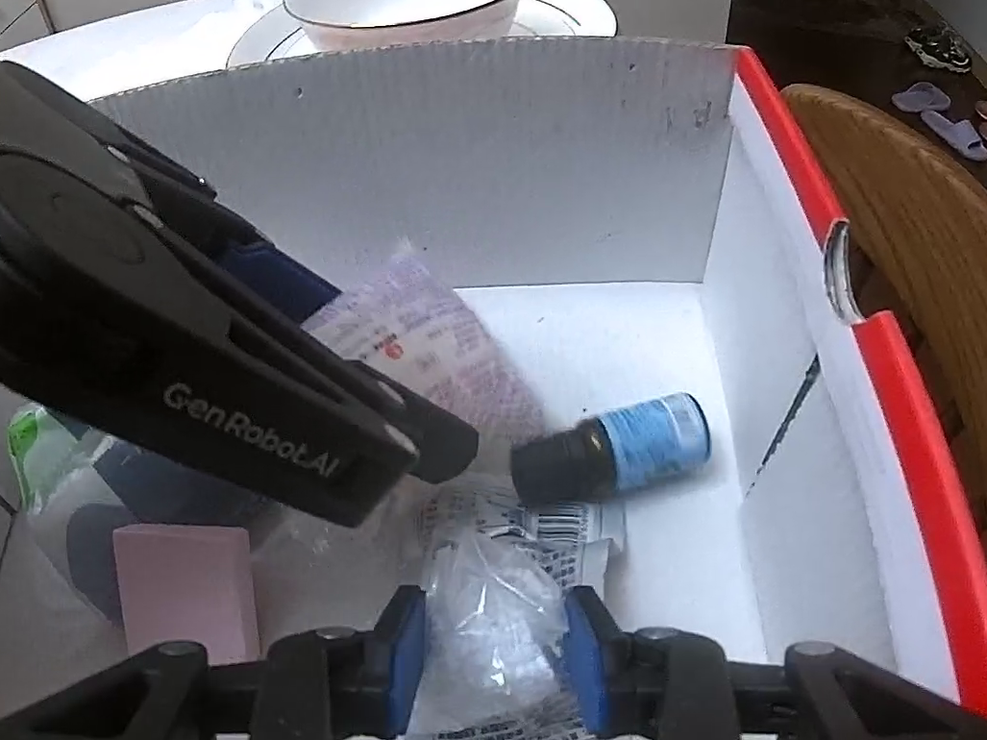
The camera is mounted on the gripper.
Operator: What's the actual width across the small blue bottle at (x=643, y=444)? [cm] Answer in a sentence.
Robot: Width-wise, the small blue bottle at (x=643, y=444) comes in at 2.5 cm.
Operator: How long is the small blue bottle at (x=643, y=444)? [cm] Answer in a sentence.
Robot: A ruler laid along the small blue bottle at (x=643, y=444) would read about 6.3 cm.
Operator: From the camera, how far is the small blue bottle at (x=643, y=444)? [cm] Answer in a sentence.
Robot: From the viewpoint of this photo, the small blue bottle at (x=643, y=444) is 21.4 cm away.
